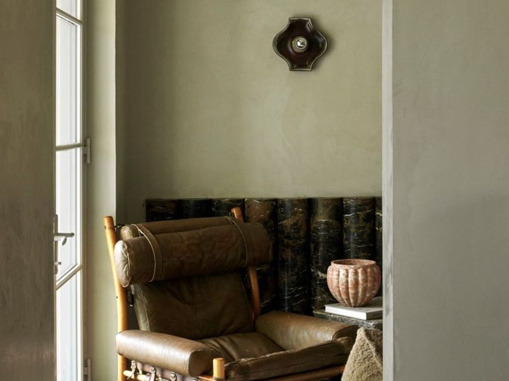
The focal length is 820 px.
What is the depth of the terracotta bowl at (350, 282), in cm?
393.4
